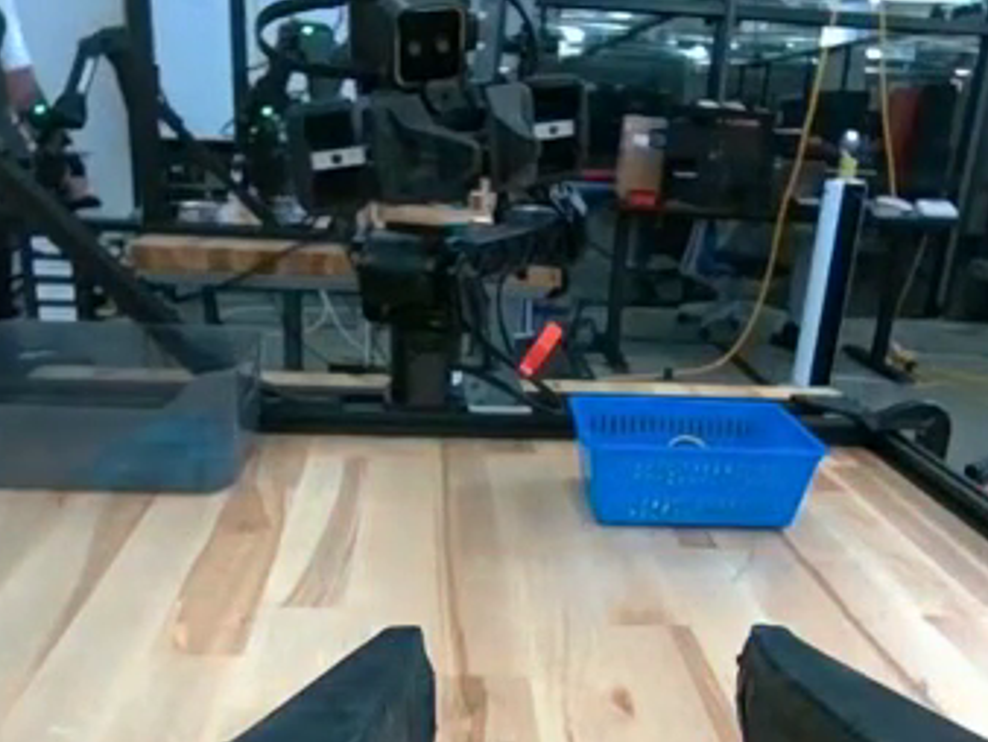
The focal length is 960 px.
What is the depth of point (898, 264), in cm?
408.0
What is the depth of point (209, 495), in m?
0.616
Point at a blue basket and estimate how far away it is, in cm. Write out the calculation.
Location: (700, 463)
Edge pixels: (581, 459), (815, 464)
Span in pixels = √((815 - 581)² + (464 - 459)²) = 234 px
Actual span ≈ 14.3 cm
Distance from the camera = focal length · actual span / span in pixels = 960 · 14.3 / 234 = 58.7 cm
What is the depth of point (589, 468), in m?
0.608
